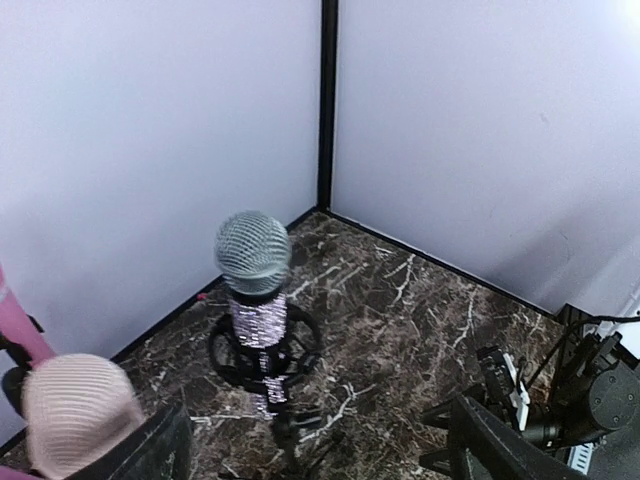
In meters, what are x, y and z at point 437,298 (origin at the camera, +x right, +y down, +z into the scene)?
(0.271, 0.123, 0.701)

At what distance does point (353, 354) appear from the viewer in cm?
59.9

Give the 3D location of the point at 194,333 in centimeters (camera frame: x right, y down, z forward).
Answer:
(-22.8, 17.9, 62.5)

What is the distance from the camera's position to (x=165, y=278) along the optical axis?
63.7 cm

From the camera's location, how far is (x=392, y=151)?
31.39 inches

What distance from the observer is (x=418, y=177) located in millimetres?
788

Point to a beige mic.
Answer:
(75,410)

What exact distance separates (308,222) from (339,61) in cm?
42.1

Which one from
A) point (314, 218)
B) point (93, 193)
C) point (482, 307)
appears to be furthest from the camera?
point (314, 218)

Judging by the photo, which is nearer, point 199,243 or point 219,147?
point 219,147

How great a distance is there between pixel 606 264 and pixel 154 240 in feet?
3.08

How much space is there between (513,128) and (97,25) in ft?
2.42

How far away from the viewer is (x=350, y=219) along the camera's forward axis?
0.97 m

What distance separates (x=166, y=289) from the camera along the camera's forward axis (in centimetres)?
64.8

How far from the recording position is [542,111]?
1.715 feet

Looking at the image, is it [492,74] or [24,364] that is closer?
[24,364]

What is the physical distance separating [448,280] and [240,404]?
51.9 cm

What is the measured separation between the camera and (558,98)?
0.49m
